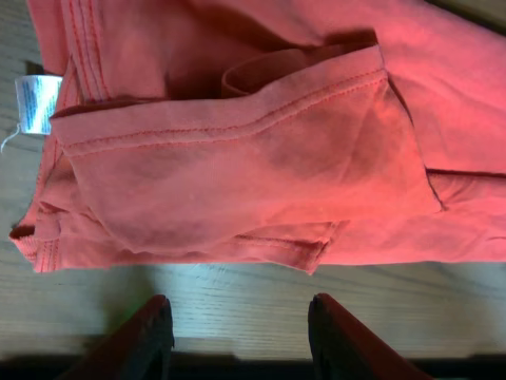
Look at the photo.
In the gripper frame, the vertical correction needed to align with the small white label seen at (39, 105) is 3.4 cm up.
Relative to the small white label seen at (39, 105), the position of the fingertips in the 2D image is lower.
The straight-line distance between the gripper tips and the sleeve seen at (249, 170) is 9.9 cm.
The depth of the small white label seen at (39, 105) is 17.6 cm.
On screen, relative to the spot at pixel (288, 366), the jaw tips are higher.
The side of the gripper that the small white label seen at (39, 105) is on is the left.
